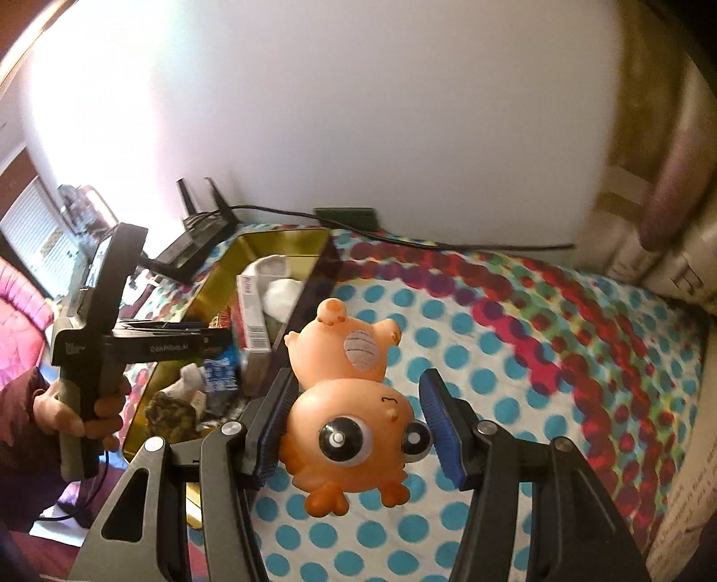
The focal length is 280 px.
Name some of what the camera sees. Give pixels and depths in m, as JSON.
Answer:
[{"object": "orange rubber toy", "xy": [350, 403], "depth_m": 0.087}, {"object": "dotted cloth", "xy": [537, 358], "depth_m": 0.210}, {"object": "tin", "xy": [318, 268], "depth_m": 0.281}]

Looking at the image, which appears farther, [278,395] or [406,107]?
[406,107]

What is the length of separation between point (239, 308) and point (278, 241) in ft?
0.451

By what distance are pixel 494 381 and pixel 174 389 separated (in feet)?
1.022

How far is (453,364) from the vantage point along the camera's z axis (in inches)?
9.16

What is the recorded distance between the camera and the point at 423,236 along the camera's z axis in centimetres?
34.9

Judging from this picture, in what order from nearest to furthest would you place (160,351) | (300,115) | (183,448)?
(183,448) → (160,351) → (300,115)

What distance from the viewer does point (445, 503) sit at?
0.529 feet

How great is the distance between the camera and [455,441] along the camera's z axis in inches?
2.87

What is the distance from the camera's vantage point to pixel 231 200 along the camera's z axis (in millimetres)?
465

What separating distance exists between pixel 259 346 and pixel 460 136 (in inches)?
10.79

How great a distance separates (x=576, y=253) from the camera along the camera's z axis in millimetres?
236

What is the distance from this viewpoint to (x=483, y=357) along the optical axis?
0.228 meters

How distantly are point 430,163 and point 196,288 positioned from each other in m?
0.392

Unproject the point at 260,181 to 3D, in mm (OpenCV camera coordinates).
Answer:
(-158, -200, 398)

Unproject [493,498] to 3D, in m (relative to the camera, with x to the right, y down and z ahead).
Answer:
(0.033, 0.047, 0.049)

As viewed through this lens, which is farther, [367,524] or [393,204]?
[393,204]

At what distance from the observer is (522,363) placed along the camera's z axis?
0.213 m
